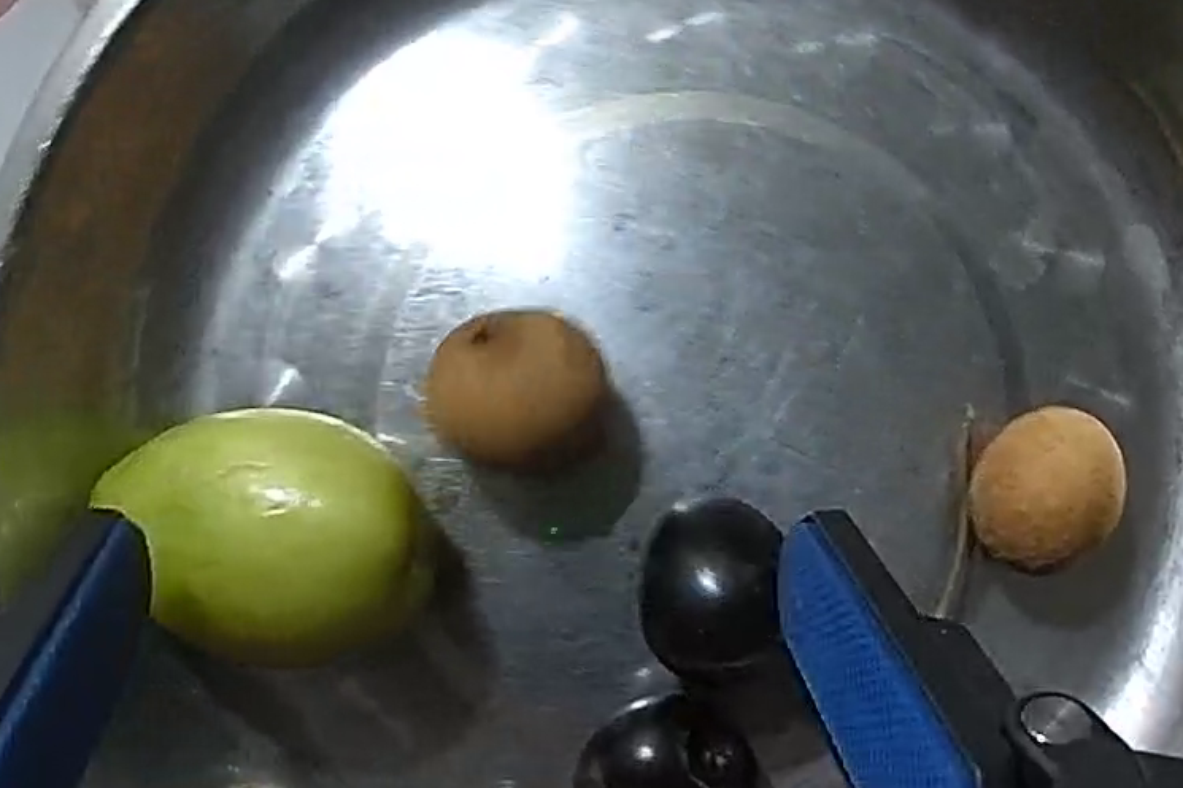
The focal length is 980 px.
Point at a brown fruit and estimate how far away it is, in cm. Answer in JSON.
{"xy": [520, 390], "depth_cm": 13.6}
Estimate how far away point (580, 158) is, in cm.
16.8
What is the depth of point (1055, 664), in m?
0.13
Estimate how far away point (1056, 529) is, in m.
0.12
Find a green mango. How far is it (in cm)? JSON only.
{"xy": [281, 525], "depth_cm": 12.6}
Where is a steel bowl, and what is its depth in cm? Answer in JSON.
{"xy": [783, 59], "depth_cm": 16.5}
